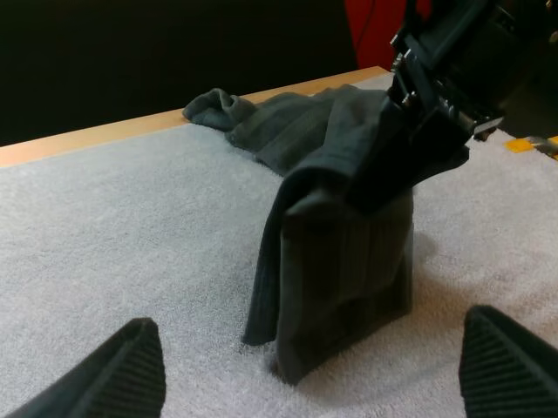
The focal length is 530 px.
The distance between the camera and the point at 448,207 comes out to 642 mm.
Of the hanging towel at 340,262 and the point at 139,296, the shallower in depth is the hanging towel at 340,262.
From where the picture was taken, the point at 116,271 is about 535 mm away.
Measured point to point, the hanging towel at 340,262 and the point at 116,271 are 264 mm apart.
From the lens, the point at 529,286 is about 537 mm away.
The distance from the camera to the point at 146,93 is 836 mm.
